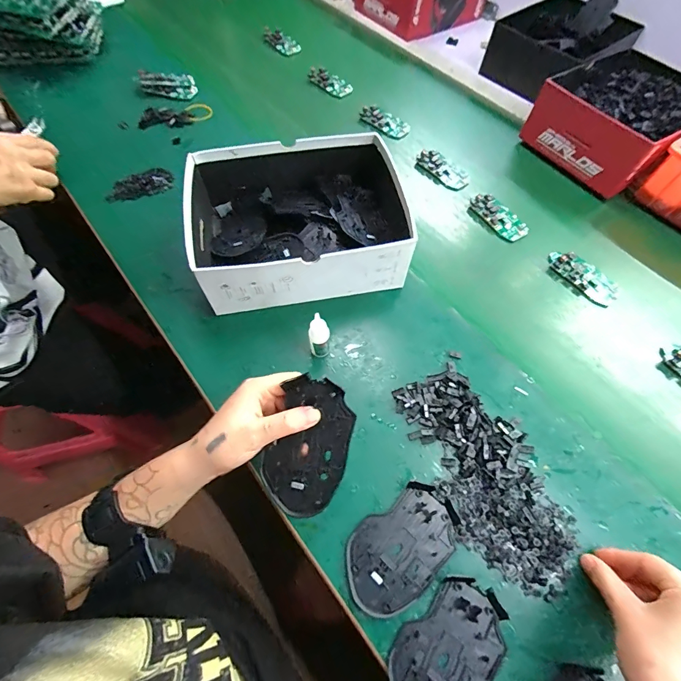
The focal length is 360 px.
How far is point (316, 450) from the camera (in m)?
0.309
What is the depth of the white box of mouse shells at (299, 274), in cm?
45.8
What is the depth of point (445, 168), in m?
0.575
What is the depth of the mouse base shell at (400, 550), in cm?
33.1
